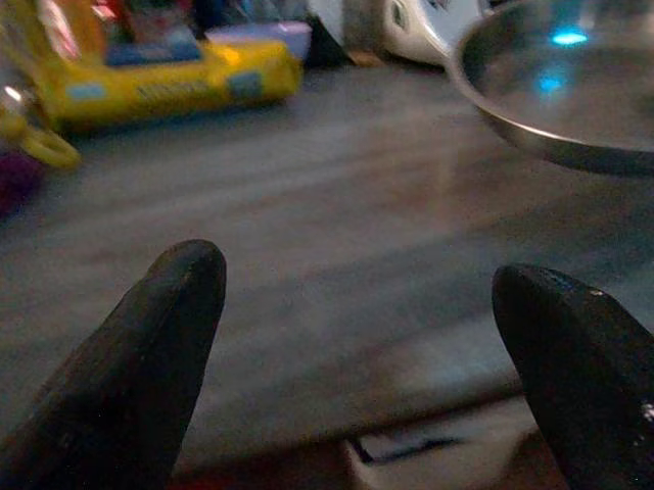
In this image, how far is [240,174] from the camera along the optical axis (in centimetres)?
29.5

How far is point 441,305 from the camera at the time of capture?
0.568 ft

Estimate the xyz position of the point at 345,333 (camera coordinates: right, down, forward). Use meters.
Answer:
(0.006, 0.035, 0.163)

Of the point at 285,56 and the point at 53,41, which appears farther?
the point at 53,41

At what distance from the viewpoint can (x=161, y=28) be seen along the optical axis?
522 millimetres

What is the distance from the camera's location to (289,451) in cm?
13.4

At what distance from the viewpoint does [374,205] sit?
0.247 metres

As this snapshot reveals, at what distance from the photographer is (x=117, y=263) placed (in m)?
0.212

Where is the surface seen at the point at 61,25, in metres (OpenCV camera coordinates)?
(-0.295, -0.241, 0.455)

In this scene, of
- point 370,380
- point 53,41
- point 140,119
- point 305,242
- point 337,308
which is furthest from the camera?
point 53,41

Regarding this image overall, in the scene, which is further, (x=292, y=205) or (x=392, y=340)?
(x=292, y=205)

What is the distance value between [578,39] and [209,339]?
264mm

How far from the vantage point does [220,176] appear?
294 mm

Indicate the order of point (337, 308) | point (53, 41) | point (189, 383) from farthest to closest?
point (53, 41), point (337, 308), point (189, 383)

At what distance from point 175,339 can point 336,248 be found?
144mm

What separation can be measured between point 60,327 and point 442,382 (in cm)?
15.8

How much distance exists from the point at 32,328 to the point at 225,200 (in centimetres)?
12.3

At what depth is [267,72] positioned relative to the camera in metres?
0.400

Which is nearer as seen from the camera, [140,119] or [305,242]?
[305,242]

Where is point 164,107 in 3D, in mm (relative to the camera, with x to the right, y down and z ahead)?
(-153, -126, 382)

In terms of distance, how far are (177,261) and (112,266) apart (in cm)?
14.7

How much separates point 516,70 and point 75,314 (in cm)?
26.0

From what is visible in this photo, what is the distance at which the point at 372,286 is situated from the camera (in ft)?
0.609
